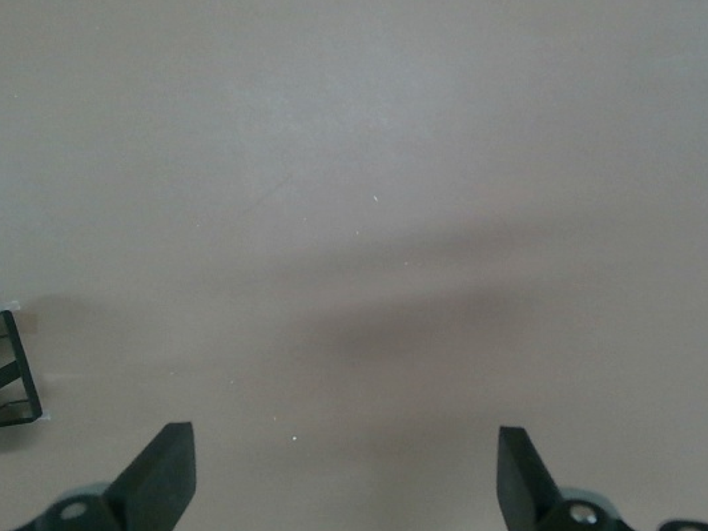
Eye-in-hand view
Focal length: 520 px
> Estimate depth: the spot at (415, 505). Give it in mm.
Around 633 mm
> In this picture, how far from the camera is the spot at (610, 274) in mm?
Around 572 mm
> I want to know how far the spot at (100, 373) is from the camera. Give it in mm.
Around 613 mm
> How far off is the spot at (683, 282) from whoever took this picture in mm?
Around 571 mm
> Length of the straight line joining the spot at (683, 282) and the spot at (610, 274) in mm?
Around 88 mm
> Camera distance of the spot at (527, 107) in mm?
Around 540 mm
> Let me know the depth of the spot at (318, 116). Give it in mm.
Around 549 mm
